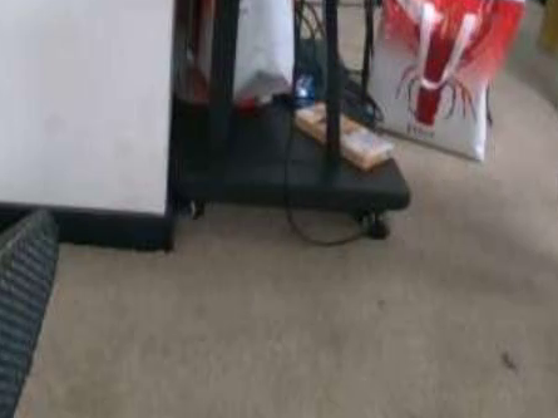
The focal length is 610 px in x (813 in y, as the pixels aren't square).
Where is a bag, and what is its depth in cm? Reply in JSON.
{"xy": [449, 21], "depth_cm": 129.6}
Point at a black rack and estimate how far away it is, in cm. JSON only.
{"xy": [231, 157], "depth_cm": 105.1}
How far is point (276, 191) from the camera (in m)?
1.010
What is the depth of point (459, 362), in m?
0.853
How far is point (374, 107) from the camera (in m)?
1.372
